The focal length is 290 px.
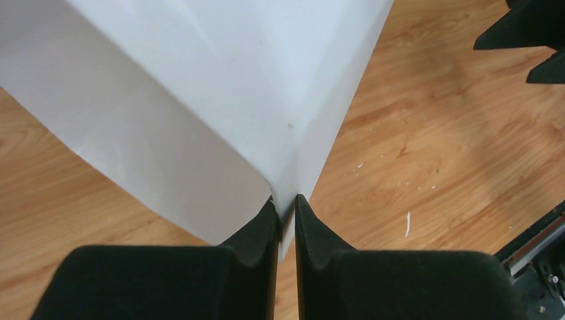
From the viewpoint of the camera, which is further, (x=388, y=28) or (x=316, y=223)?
(x=388, y=28)

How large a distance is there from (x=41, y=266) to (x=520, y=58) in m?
0.763

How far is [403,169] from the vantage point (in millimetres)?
404

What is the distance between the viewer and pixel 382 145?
398mm

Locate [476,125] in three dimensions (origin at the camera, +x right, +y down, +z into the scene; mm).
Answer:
(308, -61, 463)

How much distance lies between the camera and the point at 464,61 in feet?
1.557

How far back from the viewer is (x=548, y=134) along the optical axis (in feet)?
1.704

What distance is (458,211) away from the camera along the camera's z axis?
426 mm

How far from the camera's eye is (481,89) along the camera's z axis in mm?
478

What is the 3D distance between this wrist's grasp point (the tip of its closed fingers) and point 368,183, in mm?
257

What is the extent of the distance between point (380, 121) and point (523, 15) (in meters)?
0.182

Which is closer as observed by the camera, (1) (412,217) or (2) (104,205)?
(2) (104,205)

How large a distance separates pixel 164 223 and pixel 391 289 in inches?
11.99

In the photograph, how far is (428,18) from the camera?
462 mm

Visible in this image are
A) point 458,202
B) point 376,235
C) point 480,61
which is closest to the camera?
point 376,235

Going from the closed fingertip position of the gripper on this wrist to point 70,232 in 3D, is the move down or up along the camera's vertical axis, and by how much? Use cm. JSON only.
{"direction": "down", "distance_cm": 4.7}

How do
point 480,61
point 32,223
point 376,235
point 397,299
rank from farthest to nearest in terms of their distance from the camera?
point 480,61 → point 376,235 → point 32,223 → point 397,299

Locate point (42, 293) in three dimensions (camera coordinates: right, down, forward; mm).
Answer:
(-222, 117, 257)

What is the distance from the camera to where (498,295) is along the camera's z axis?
0.100 ft

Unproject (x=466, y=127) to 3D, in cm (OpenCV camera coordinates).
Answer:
(28.6, -5.6, 45.5)

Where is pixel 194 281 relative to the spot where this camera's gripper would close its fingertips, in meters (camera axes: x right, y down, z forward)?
(-0.010, -0.005, -0.117)

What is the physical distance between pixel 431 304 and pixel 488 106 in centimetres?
56.4

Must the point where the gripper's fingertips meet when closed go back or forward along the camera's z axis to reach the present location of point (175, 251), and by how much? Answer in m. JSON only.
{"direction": "back", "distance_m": 0.114}

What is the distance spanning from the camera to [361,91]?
1.310 ft

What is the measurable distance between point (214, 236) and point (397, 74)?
341mm

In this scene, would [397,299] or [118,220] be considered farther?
[118,220]

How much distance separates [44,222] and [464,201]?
522 mm
